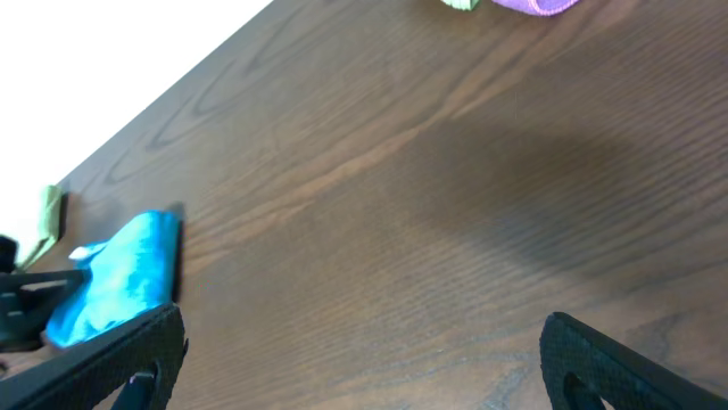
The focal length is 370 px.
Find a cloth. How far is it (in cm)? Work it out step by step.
Location: (31, 211)
Opposite edges: (31, 194), (31, 263)
Apparent size = 263 − 194 = 69 px
True size ≈ 11.4 cm
Depth = focal length × true size / apparent size = 370 × 11.4 / 69 = 61.1 cm
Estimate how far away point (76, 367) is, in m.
0.061
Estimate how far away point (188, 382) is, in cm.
33.7
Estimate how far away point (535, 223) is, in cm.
23.6
